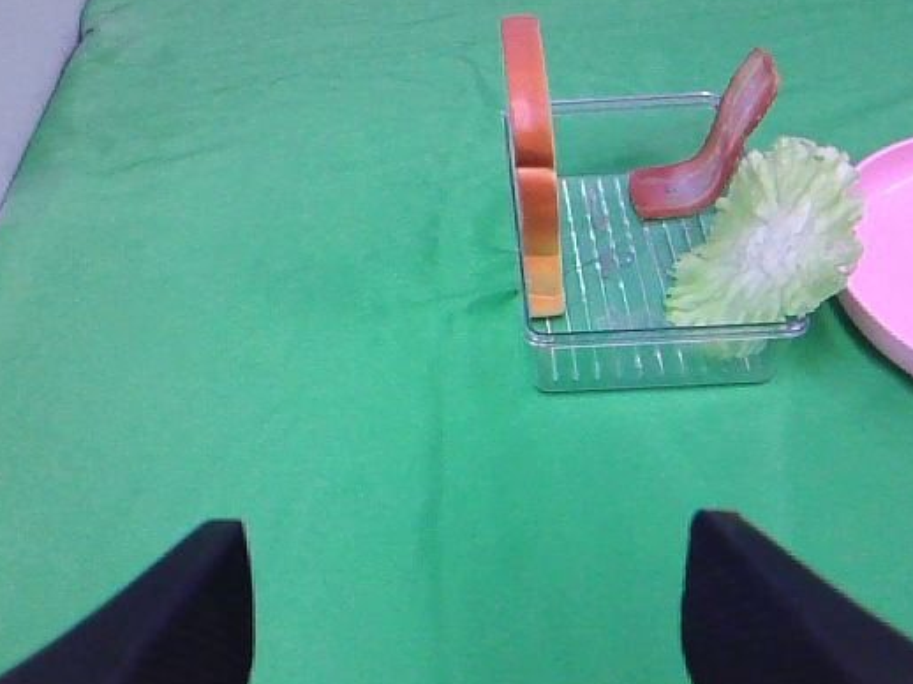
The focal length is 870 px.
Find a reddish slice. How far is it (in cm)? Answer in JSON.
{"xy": [684, 187], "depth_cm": 53.7}
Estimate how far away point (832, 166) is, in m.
0.42
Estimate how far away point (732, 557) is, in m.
0.10
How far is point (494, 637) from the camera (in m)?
0.36
